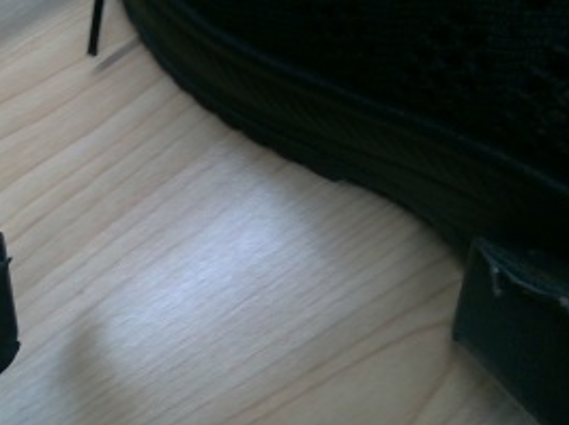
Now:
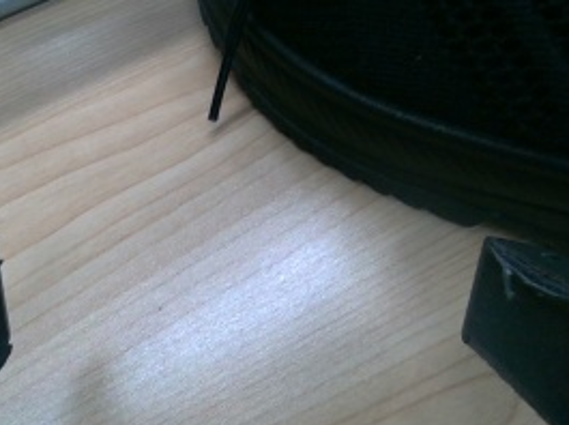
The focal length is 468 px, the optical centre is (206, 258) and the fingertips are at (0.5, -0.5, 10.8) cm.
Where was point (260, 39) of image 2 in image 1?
out of view
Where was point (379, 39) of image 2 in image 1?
out of view
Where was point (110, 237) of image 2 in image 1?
[23, 220]
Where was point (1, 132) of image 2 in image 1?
out of view
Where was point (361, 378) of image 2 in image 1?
[293, 346]
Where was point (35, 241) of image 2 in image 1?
out of view
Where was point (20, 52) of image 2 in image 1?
out of view
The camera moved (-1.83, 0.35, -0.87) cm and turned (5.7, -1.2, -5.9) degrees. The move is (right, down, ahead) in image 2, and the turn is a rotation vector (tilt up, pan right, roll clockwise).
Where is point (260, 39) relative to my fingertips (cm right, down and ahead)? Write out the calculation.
Same point in image 1: out of view, so can't triangulate
Depth by eye ≈ 13.7 cm
Right of the camera = (x - centre x) * depth / focal length = (260 - 206) * 13.7 / 468 = 1.6 cm
Down from the camera = (y - centre y) * depth / focal length = (39 - 258) * 13.7 / 468 = -6.4 cm
From the fingertips = (right, down, depth) - fingertips = (1.6, -6.4, 13.7) - (0.5, -0.5, 10.8) = (1.1, -5.9, 2.9) cm
Between the fingers? no
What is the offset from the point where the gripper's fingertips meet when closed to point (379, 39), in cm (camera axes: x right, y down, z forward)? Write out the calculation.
Same point in image 1: out of view, so can't triangulate
Depth by eye ≈ 11.2 cm
Right of the camera = (x - centre x) * depth / focal length = (379 - 206) * 11.2 / 468 = 4.1 cm
Down from the camera = (y - centre y) * depth / focal length = (39 - 258) * 11.2 / 468 = -5.2 cm
From the fingertips = (right, down, depth) - fingertips = (4.1, -5.2, 11.2) - (0.5, -0.5, 10.8) = (3.6, -4.7, 0.4) cm
Between the fingers? no
